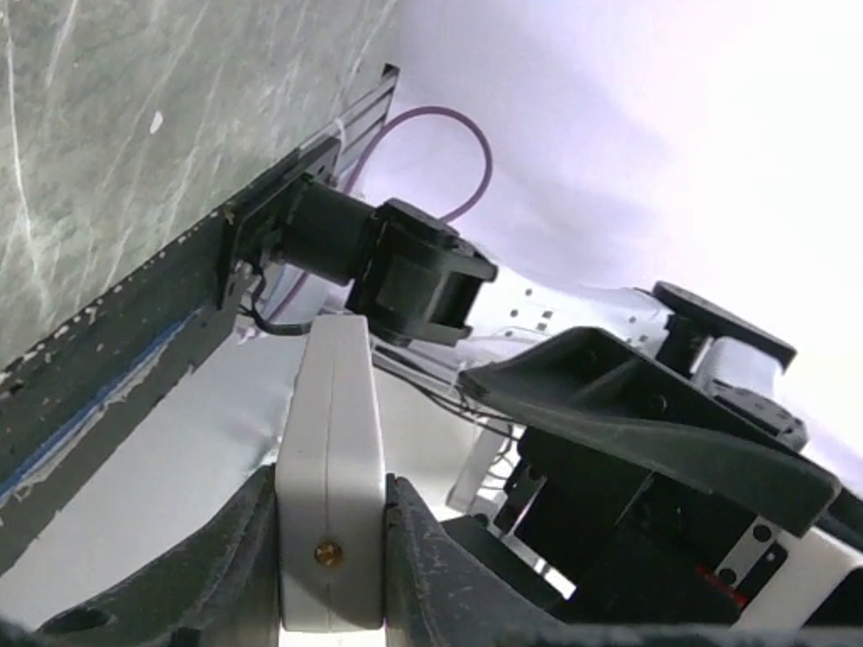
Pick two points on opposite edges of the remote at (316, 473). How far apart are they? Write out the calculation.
Actual span ~ 1.9 cm
Opposite edges: (276, 473), (384, 473)
Span in pixels = 384 - 276 = 108 px
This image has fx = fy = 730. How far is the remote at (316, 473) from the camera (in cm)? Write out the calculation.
Distance = focal length * actual span / span in pixels = 730 * 1.9 / 108 = 12.8 cm
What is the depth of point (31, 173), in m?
0.244
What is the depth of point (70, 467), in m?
0.361
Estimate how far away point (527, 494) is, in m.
0.300
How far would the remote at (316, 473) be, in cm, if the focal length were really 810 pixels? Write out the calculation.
Distance = focal length * actual span / span in pixels = 810 * 1.9 / 108 = 14.2 cm
